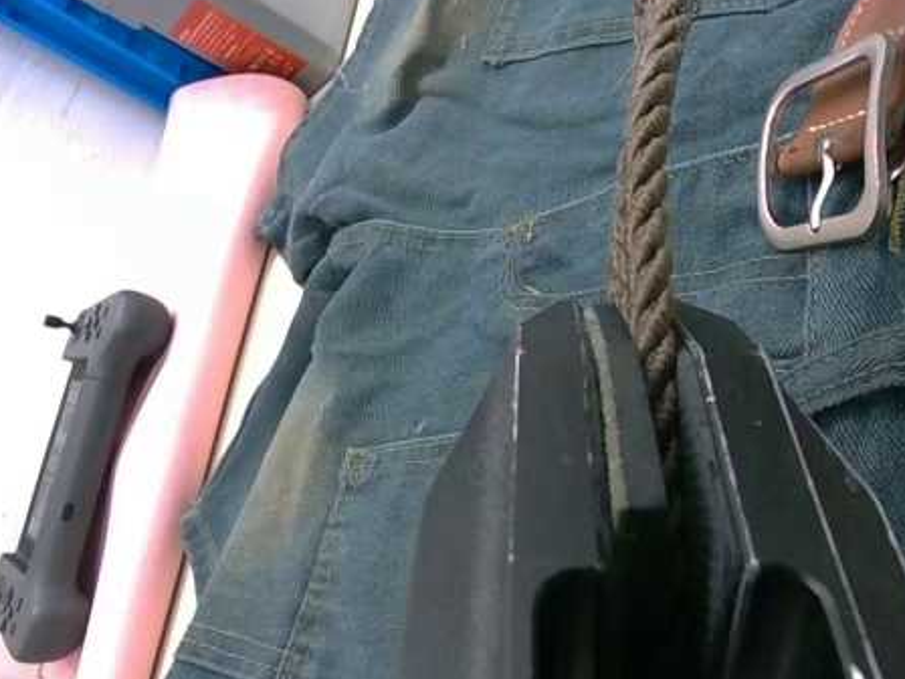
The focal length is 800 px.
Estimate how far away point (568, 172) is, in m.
0.30
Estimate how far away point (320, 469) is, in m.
0.34
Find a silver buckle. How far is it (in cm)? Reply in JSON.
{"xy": [857, 223], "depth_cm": 17.7}
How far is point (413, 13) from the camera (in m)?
0.42
